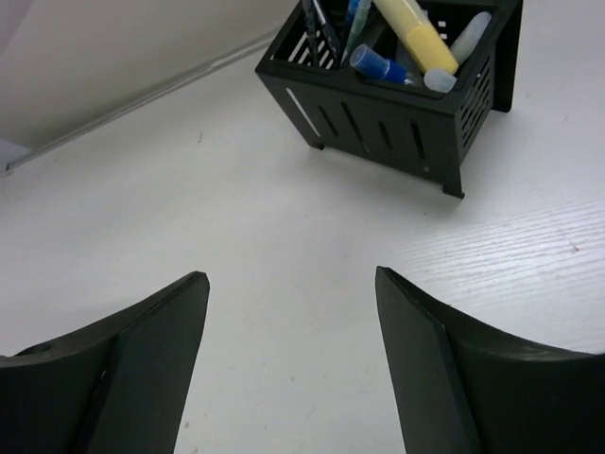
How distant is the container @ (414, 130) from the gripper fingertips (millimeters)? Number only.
186
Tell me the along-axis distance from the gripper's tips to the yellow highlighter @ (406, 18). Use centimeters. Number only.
21.6
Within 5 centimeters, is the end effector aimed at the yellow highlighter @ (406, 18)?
no
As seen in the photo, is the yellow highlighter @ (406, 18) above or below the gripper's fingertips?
above
